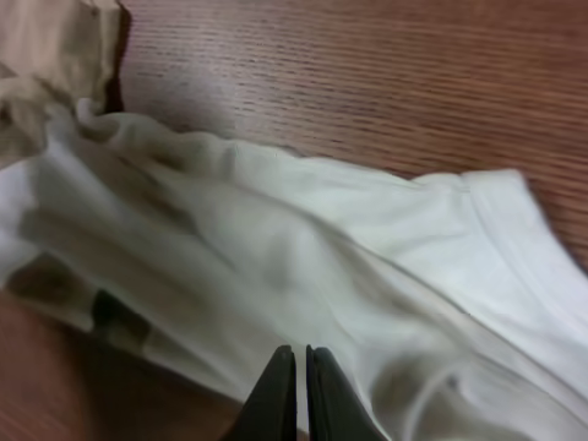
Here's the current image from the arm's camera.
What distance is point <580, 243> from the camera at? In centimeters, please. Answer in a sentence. The camera is 11.5cm from point <580, 243>.
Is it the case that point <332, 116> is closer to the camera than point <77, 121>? yes
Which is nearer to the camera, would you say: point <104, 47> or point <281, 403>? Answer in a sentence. Point <281, 403> is in front.
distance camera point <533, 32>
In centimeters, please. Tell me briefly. 11.9cm.
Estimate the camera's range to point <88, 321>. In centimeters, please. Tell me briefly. About 19.0cm.
